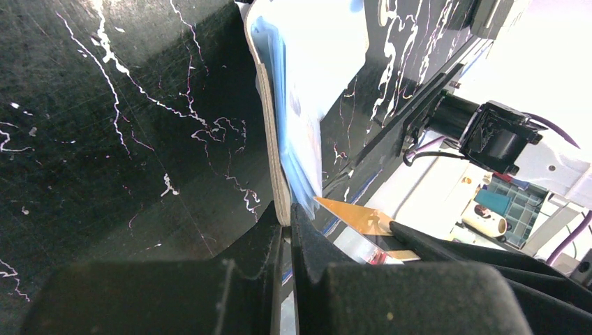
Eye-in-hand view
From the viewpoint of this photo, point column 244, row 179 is 19.1 cm away.
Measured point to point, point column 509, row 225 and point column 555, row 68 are 265.9 cm apart.
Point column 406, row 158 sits 50.1 cm from the camera.
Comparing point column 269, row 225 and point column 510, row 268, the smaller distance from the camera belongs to point column 269, row 225.
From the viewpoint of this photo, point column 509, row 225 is 269.1 cm away.
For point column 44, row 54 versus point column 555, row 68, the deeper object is point column 555, row 68.
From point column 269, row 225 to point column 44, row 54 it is 8.5 cm.
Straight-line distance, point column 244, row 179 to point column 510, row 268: 14.8 cm.
